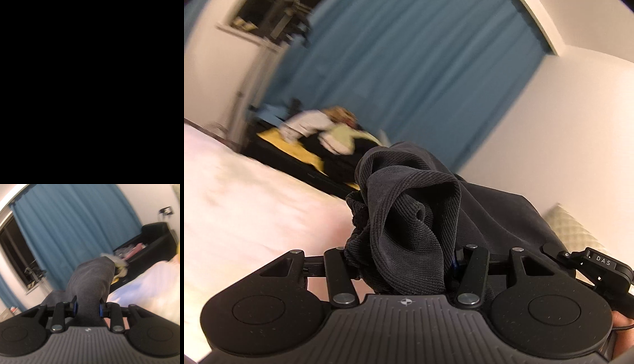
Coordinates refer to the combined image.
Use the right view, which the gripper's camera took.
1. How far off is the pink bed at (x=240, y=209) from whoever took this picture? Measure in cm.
30.1 cm
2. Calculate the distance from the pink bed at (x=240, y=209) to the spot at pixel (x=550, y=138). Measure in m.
1.707 m
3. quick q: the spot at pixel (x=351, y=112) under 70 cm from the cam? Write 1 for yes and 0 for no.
0
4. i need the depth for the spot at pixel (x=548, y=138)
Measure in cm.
126.0 cm
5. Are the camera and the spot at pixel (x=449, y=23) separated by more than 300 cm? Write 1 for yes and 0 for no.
0
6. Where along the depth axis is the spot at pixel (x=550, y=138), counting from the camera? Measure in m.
1.248 m
